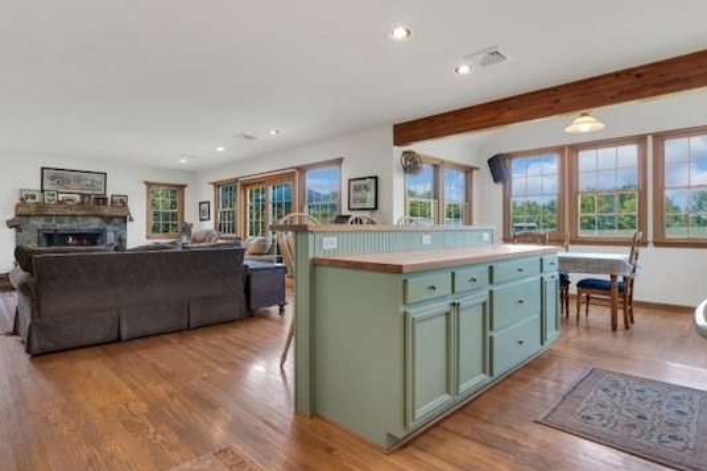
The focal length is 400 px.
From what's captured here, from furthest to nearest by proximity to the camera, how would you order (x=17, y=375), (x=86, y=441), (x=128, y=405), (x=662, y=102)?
(x=662, y=102) → (x=17, y=375) → (x=128, y=405) → (x=86, y=441)

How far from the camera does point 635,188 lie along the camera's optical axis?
560cm

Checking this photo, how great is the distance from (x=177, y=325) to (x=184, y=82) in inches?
94.3

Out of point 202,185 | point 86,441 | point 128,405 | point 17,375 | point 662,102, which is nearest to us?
point 86,441

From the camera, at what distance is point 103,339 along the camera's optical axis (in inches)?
143

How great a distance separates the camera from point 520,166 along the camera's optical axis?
22.2 feet

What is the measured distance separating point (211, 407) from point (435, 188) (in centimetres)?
489

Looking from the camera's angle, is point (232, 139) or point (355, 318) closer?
point (355, 318)

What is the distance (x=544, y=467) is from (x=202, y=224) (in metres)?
9.01

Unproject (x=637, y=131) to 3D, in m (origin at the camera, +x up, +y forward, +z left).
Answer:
(1.41, 5.48, -3.81)

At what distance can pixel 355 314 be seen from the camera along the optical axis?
2148 millimetres

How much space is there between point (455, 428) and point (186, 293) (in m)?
3.01

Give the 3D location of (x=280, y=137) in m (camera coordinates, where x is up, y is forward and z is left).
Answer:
(1.52, 6.12, 1.14)

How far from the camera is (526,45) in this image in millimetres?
3053

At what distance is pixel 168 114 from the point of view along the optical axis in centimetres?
469

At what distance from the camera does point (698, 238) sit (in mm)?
5163

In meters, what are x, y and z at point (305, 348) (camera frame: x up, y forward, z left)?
(-0.66, 2.37, 0.28)

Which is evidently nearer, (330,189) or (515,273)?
(515,273)

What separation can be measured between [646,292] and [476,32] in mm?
4573

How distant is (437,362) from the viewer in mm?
2184

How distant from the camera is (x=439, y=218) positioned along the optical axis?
21.1 feet

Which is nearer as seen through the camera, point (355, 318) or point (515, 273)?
point (355, 318)

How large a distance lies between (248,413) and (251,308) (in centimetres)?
245
